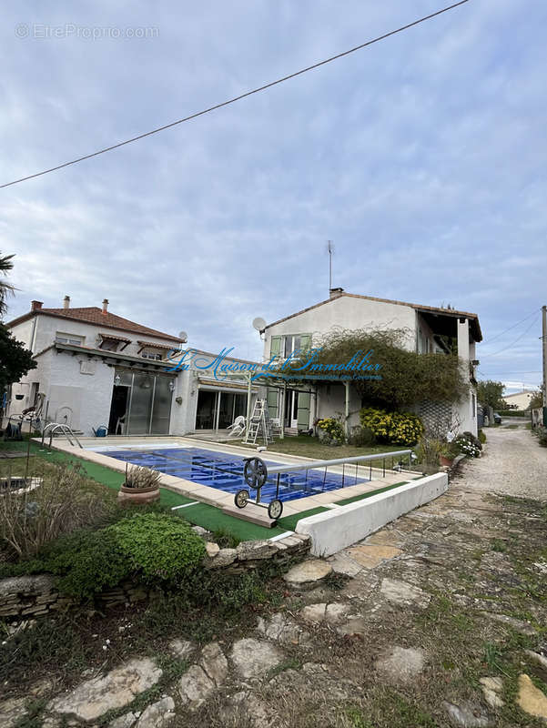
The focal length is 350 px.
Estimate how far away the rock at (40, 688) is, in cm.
225.1
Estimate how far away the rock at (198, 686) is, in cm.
230.7
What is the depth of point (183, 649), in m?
2.646
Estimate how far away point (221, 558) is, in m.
3.436
